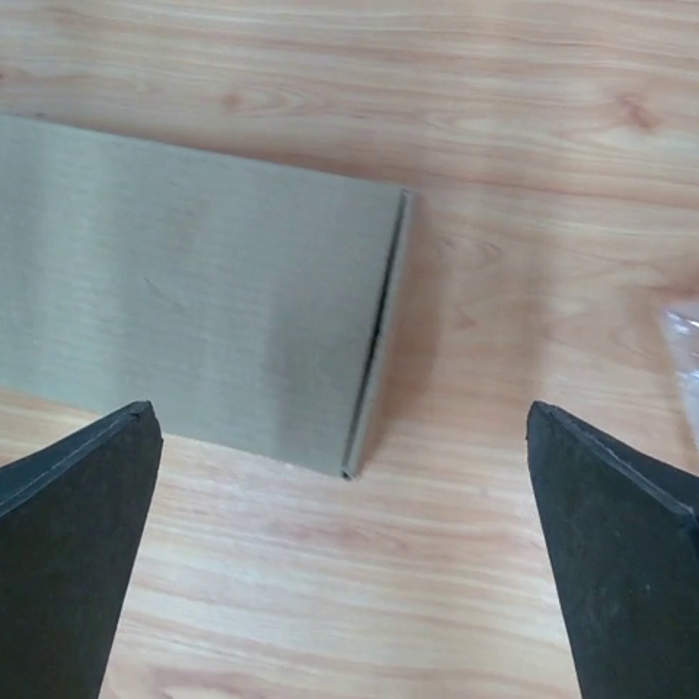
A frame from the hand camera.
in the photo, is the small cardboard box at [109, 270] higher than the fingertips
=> yes
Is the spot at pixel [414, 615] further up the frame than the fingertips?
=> no
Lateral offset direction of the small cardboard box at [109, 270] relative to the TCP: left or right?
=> left
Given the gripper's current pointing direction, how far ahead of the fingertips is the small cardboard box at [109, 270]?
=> 6.5 cm
